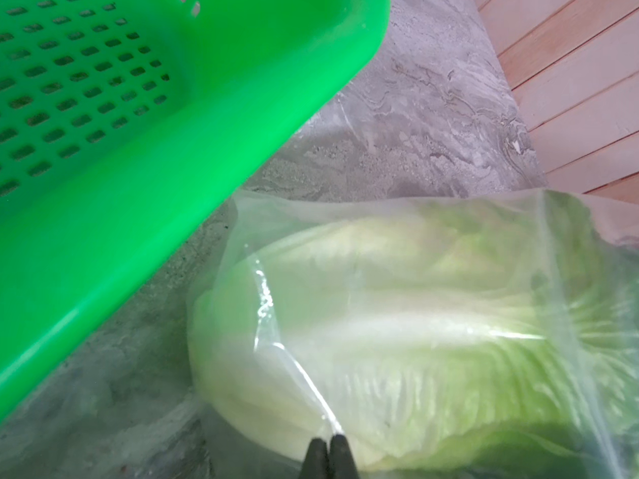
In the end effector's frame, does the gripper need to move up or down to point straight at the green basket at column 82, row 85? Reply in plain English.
Move the gripper up.
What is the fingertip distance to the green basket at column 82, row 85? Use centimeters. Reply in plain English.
Around 15.5 centimetres, I'd say.
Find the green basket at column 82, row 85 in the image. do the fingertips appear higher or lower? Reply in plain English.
In the image, the fingertips appear lower than the green basket at column 82, row 85.
